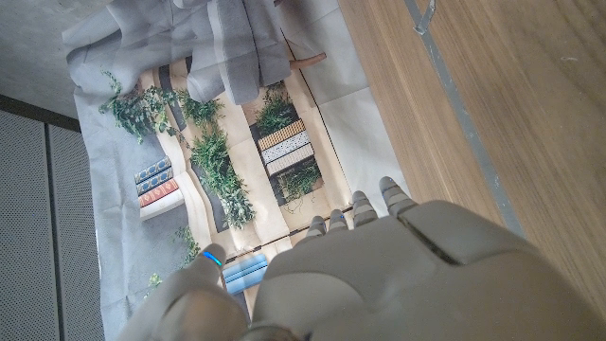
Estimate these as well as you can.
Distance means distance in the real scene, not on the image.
As the crow flies, the spot at pixel (186, 181) to the spot at pixel (291, 147) is 305 mm.
In camera coordinates, the spot at pixel (447, 48) has a depth of 215 mm.
Measured from the camera, the spot at pixel (291, 147) is 520 mm away.
